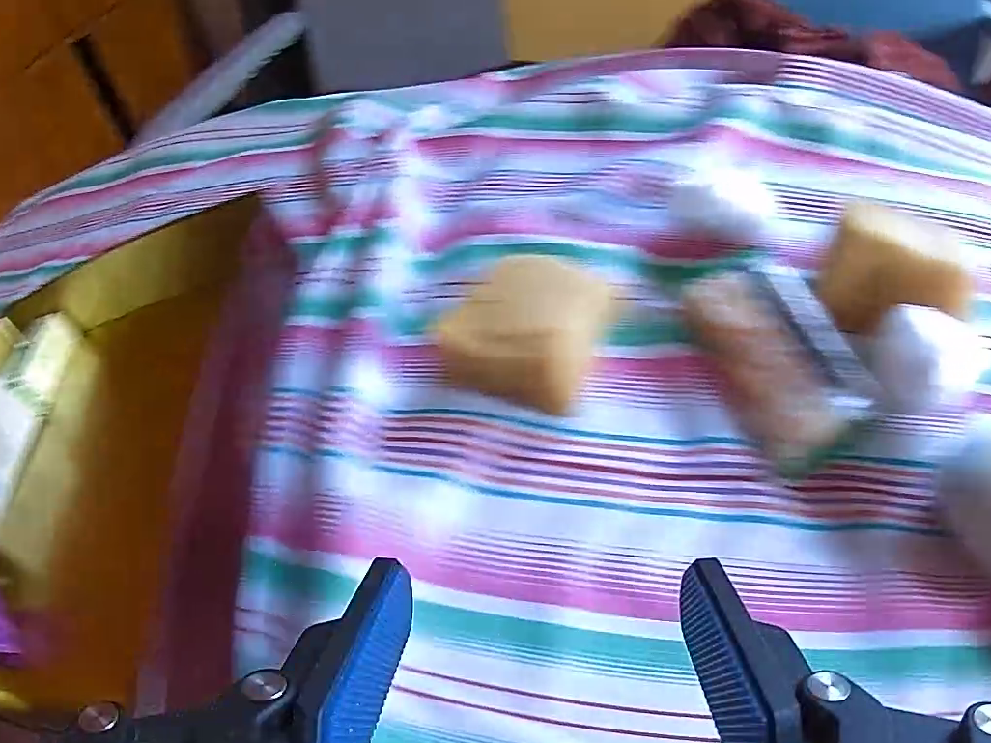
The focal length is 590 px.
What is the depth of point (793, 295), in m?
0.235
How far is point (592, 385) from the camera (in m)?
0.245
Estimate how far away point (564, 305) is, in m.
0.227
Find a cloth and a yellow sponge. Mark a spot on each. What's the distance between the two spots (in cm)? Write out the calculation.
Cloth: pixel (731, 20), depth ≈ 50.0 cm
Yellow sponge: pixel (522, 339), depth ≈ 21.9 cm
Difference across the image ≈ 43.1 cm
Depth difference = 50.0 − 21.9 = 28.1 cm
Total distance = √(difference across the image² + depth difference²) = √(43.1² + 28.1²) = 51.5 cm
